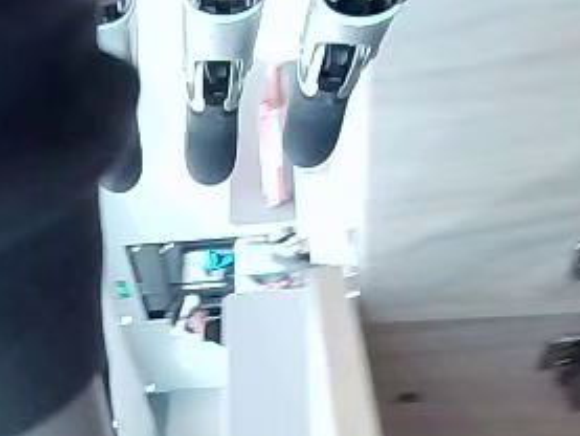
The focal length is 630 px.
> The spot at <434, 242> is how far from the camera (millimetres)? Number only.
307
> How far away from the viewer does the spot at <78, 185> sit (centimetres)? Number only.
6.1
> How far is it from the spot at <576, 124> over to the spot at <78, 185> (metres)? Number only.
0.265
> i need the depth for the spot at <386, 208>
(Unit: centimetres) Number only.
30.0
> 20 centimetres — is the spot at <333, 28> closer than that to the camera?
Yes.
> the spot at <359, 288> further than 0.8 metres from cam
No.
